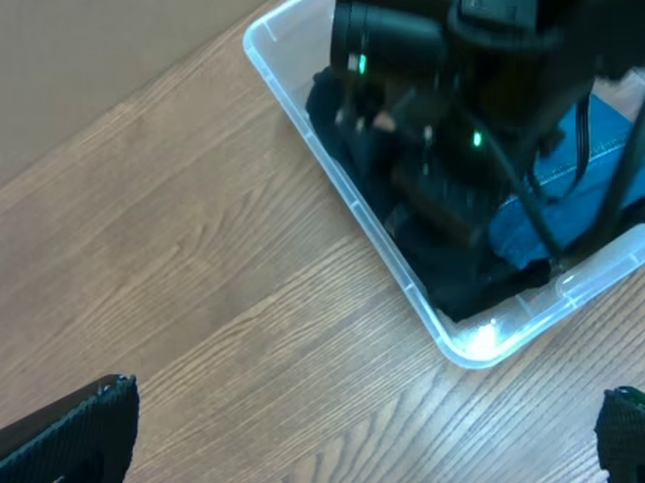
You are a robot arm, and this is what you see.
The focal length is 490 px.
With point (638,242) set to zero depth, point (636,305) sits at 8.5 centimetres.
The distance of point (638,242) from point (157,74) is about 62.6 centimetres.
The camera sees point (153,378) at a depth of 53.4 centimetres.
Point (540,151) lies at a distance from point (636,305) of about 22.0 centimetres.
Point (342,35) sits 21.0 centimetres from the camera.
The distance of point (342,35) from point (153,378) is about 43.9 centimetres.
